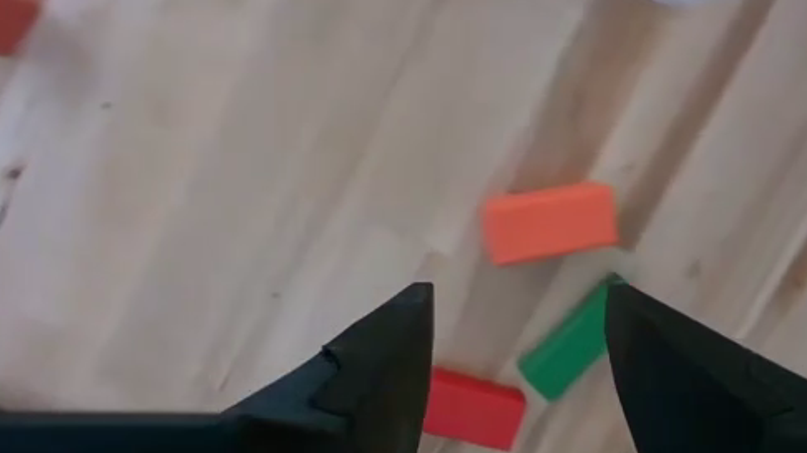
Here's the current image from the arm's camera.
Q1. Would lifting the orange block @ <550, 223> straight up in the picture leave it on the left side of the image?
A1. no

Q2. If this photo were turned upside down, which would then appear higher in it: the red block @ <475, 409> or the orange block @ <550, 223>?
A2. the red block

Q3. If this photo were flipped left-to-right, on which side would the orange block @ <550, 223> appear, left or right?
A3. left

